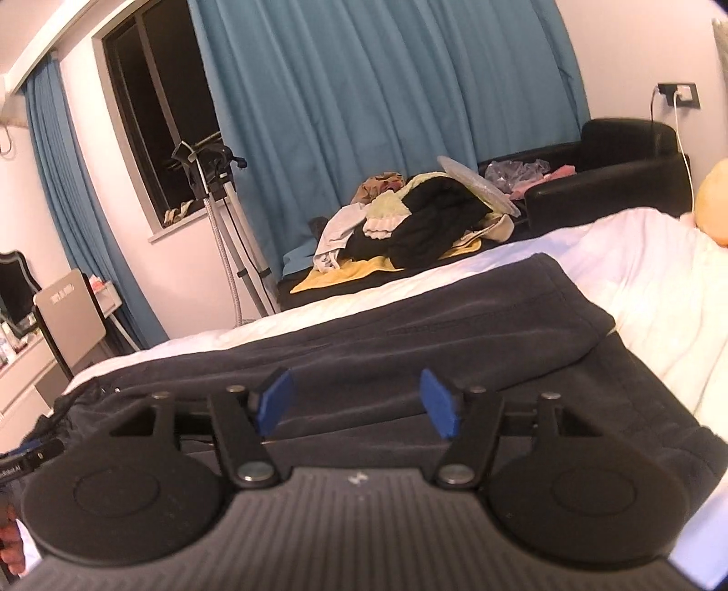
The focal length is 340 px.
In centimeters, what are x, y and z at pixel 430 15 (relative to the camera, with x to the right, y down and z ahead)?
(29.8, -117.4, 104.1)

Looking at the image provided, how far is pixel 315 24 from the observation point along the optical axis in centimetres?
110.9

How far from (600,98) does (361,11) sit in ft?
3.673

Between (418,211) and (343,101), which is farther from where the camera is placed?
(343,101)

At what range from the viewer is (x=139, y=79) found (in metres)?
1.332

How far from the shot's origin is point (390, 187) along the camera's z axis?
1226mm

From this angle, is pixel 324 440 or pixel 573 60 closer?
pixel 324 440

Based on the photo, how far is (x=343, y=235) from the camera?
117.4 cm

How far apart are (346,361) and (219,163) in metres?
1.053

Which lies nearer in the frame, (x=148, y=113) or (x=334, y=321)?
(x=334, y=321)

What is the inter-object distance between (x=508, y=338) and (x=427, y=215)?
2.315ft

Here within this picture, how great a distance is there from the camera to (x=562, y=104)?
46.85 inches

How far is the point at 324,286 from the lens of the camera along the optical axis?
1.100 m

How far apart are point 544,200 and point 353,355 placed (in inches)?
27.42

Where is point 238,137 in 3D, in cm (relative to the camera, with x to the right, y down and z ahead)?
(-52.3, -68.2, 129.3)

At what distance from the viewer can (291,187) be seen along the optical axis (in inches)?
57.18

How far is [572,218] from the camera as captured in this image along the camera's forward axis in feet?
2.496

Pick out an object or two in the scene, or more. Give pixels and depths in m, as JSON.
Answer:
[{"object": "white bed", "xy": [637, 255], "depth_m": 0.370}]
